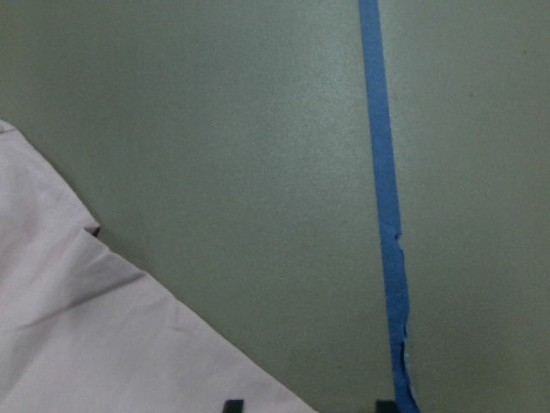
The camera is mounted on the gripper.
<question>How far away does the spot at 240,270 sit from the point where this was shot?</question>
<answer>about 17.8 cm</answer>
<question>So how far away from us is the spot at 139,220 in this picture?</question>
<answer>about 18.4 cm</answer>
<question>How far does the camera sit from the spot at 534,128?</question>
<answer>about 19.0 cm</answer>
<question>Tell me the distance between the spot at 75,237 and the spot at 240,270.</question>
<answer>about 7.7 cm</answer>
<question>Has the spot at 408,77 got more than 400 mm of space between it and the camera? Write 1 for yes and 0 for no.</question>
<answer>0</answer>
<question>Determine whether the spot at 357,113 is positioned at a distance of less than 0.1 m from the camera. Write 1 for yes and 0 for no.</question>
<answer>0</answer>
